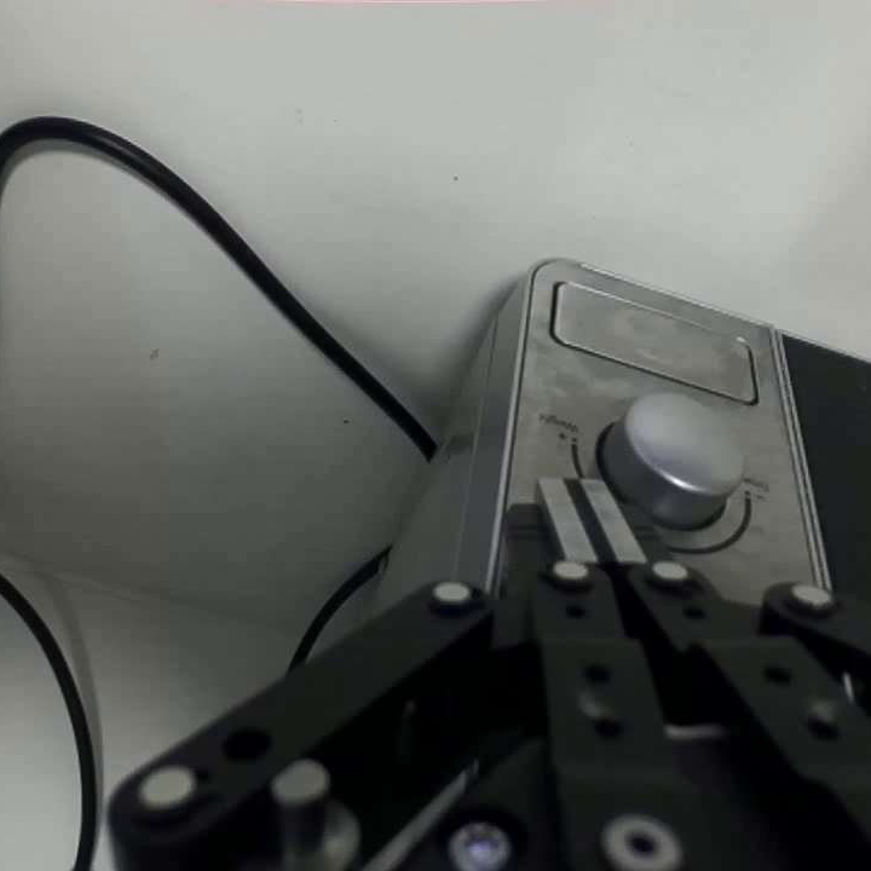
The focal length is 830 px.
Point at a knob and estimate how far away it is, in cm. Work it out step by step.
Pixel: (681, 451)
Endpoints: (616, 421), (728, 497)
Size in pixels = √((728 − 616)² + (497 − 421)²) = 135 px
Real size ≈ 3.0 cm
Distance = focal length × real size ÷ size in pixels = 830 × 3.0 ÷ 135 = 18.4 cm
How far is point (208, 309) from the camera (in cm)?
30.7
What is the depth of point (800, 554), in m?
0.194
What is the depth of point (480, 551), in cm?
17.9
